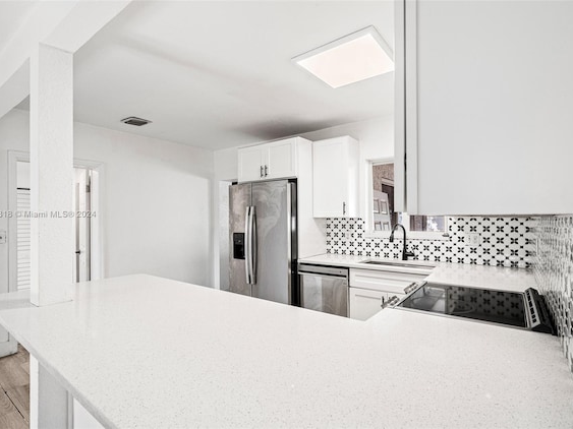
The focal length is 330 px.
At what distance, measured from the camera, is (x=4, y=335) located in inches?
121

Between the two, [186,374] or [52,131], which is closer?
[186,374]

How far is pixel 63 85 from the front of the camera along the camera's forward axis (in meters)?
1.58

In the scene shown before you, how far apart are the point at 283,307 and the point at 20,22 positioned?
195 centimetres

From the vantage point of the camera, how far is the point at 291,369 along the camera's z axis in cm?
81

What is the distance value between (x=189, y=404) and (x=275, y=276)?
272cm

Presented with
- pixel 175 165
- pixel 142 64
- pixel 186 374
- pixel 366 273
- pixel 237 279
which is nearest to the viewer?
pixel 186 374

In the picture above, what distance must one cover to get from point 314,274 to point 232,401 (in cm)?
257

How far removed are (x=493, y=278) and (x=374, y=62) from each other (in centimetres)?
163

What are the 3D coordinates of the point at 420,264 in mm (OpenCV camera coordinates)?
(1249, 468, 3019)

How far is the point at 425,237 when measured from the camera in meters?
3.11

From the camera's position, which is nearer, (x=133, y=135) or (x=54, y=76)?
(x=54, y=76)

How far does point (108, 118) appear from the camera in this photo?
3.42 metres

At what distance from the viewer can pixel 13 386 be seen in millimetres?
2558

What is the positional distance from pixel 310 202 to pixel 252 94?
1.32 m

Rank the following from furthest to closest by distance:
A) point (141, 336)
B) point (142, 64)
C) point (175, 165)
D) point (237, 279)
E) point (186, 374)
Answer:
point (175, 165) > point (237, 279) > point (142, 64) > point (141, 336) > point (186, 374)

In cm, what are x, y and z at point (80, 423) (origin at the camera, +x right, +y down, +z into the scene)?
(-82, 83, 131)

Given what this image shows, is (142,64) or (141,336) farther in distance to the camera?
(142,64)

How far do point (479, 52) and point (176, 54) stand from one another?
6.81 feet

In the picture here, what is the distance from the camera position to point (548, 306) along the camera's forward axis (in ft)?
4.13

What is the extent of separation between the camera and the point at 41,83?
4.99ft

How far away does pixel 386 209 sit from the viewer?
12.0 feet

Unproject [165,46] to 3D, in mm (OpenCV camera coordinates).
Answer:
(-741, -1032, 2015)
